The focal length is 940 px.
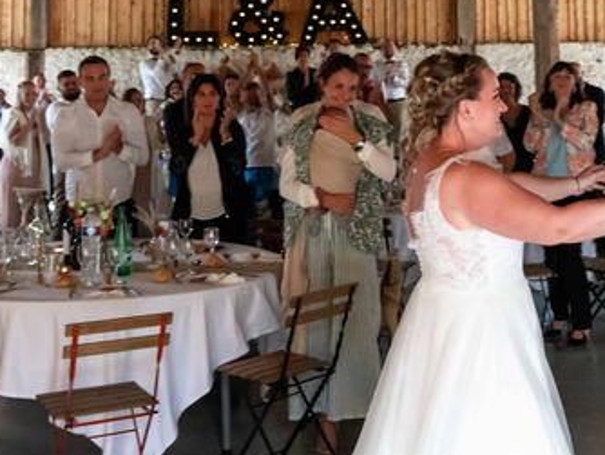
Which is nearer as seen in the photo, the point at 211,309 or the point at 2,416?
the point at 211,309

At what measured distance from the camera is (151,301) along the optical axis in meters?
3.97

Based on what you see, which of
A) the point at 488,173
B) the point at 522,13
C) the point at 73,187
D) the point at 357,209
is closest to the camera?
the point at 488,173

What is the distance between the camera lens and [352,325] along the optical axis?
4453 mm

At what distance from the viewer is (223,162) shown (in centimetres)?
605

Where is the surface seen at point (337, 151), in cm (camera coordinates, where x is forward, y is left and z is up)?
(438, -17, 36)

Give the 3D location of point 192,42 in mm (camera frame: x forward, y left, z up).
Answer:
(15730, 1851, 3125)

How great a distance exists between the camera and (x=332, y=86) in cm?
432

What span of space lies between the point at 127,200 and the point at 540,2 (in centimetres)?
574

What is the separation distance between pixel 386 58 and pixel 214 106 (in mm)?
7364

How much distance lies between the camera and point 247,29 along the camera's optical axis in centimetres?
1567

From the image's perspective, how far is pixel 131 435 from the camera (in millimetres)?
4007

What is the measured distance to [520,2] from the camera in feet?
53.5

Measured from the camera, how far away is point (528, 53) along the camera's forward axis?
16409mm

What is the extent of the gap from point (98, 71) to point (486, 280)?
13.2 ft

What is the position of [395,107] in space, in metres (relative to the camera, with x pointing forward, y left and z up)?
(11.50, -1.15, 1.48)

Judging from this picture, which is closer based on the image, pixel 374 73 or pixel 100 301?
pixel 100 301

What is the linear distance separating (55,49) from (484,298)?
14.6 m

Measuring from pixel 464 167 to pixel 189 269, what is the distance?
2.31 m

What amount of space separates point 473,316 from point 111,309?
1.83 m

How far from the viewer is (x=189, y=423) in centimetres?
495

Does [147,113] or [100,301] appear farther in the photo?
[147,113]

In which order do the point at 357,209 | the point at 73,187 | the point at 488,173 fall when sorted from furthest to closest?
1. the point at 73,187
2. the point at 357,209
3. the point at 488,173
